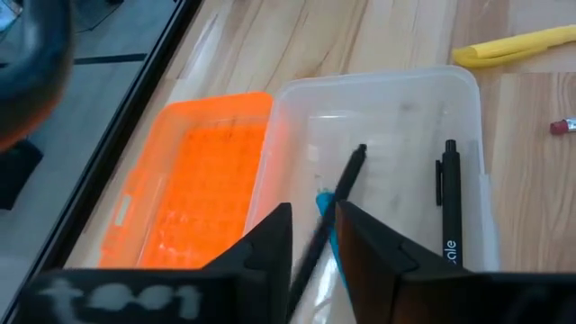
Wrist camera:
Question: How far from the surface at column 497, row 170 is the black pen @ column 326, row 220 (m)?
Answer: 0.109m

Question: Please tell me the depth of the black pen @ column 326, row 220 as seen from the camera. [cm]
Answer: 19.4cm

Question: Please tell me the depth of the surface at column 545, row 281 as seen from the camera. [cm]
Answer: 3.5cm

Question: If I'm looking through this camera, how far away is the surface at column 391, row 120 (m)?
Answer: 0.213m

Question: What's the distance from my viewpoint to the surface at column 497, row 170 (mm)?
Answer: 175mm

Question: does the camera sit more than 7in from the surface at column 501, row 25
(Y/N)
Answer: Y

